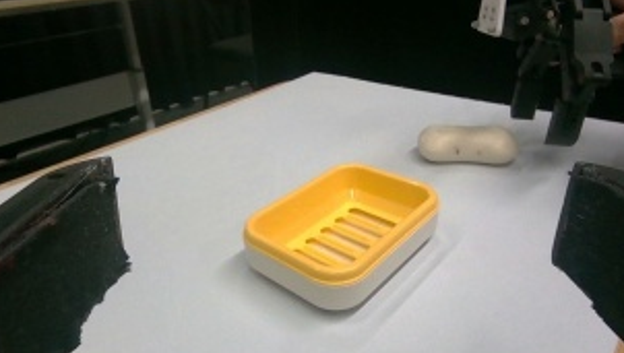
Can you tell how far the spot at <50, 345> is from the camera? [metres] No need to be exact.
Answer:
Its depth is about 0.07m.
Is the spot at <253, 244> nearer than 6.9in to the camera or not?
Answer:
No
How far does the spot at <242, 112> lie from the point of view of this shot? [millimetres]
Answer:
I'd say 620mm.
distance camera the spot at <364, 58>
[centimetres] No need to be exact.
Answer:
Maybe 109cm.
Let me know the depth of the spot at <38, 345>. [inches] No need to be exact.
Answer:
Roughly 3in from the viewpoint.
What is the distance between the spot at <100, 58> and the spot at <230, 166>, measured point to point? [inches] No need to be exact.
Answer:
Around 77in.
